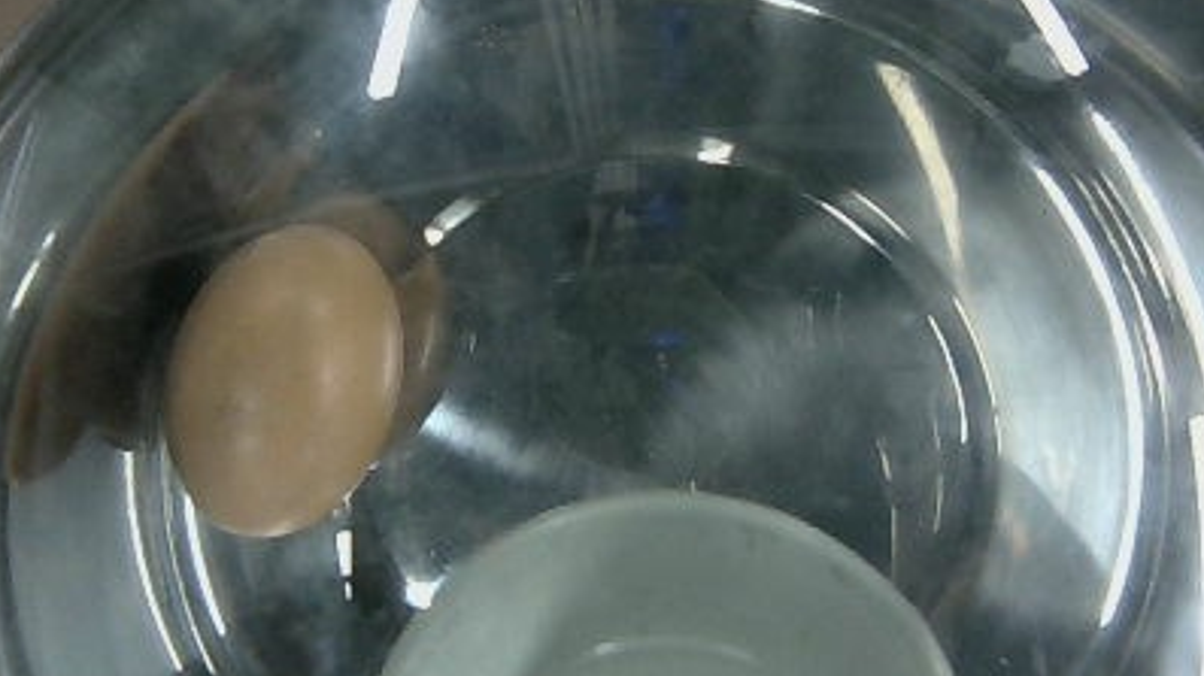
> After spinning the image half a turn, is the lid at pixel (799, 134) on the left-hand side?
yes
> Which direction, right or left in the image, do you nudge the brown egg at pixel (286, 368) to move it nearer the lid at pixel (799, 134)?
right
